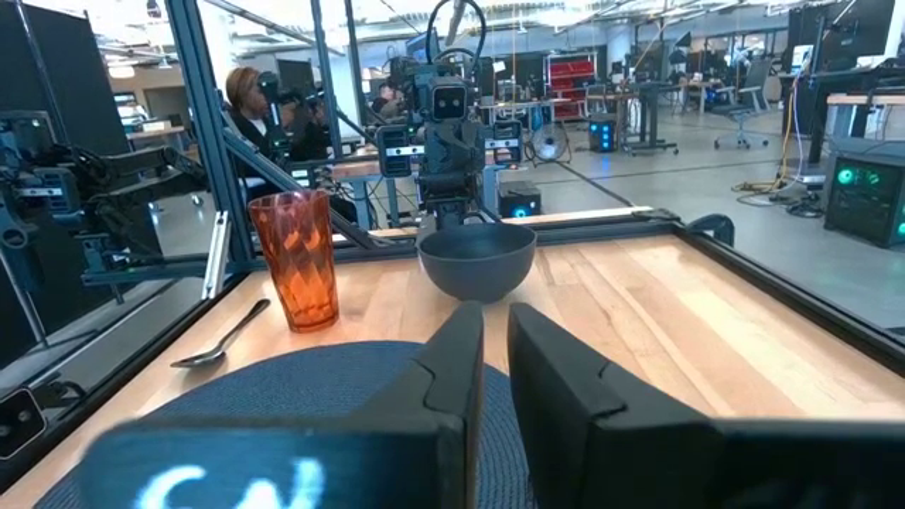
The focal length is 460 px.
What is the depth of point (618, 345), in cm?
45.7
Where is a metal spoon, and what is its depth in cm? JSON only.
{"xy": [212, 355], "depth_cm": 50.0}
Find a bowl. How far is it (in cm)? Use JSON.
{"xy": [498, 241], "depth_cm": 66.1}
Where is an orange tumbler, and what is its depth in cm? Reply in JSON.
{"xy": [290, 214], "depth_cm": 51.2}
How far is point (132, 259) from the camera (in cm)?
80.6
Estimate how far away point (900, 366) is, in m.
0.381
